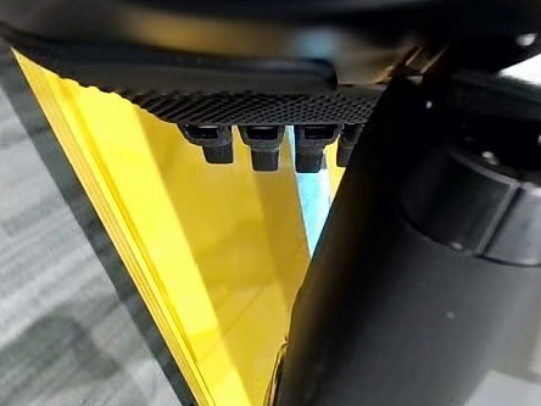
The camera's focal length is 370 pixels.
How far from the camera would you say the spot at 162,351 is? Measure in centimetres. Approximately 94.9 cm.
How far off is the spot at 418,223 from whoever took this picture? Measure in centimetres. 6.5 cm.
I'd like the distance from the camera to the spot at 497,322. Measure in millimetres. Approximately 69 mm.
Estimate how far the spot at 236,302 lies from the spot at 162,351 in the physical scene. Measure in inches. Straight line: 11.4 in.
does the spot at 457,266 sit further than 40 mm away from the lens yes
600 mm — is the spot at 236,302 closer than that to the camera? no
